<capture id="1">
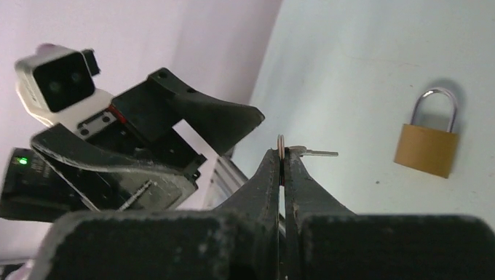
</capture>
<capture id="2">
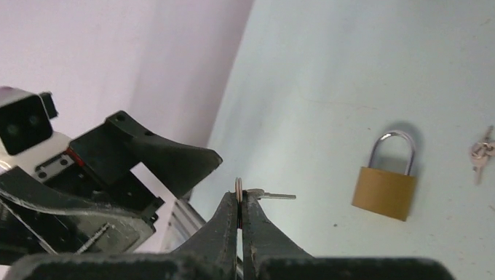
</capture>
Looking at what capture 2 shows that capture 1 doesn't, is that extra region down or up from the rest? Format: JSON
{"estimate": "up"}
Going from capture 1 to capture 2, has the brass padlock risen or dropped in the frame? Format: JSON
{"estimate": "dropped"}
